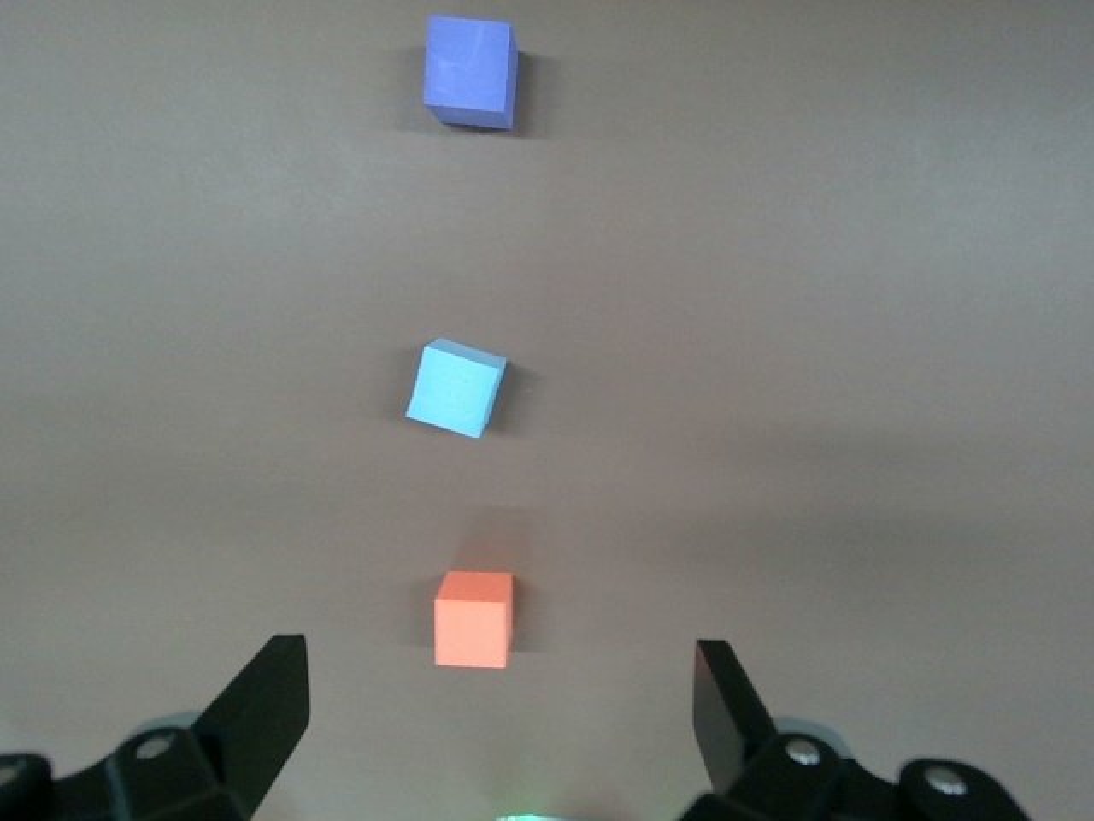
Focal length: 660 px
<question>To pick up the orange block at pixel (472, 606), how wide is it across, in m? Leave out the unit.</question>
<answer>0.067</answer>
<question>Need the farther of the orange block at pixel (472, 606) and the blue block at pixel (469, 52) from the camera.</question>
<answer>orange block</answer>
